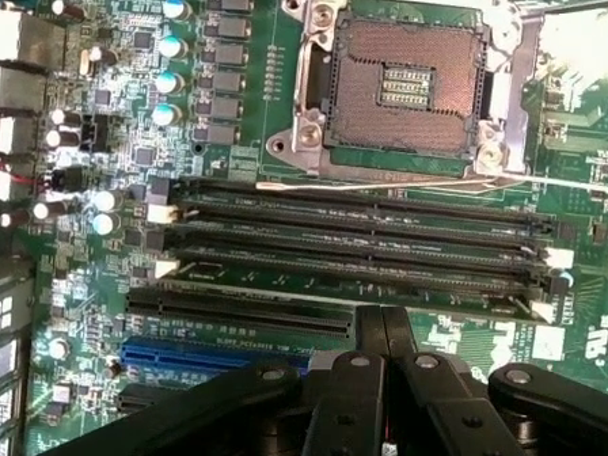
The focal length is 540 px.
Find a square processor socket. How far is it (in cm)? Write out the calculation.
Location: (406, 80)
Opposite edges: (331, 78), (483, 92)
Size in the image = √((483 − 331)² + (92 − 78)²) = 153 px
True size ≈ 5.9 cm
Depth = focal length × true size / size in the image = 540 × 5.9 / 153 = 20.8 cm
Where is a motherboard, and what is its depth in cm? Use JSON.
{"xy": [440, 130], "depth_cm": 20.8}
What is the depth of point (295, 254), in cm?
21.2
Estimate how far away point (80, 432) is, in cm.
22.2
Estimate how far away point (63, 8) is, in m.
0.201
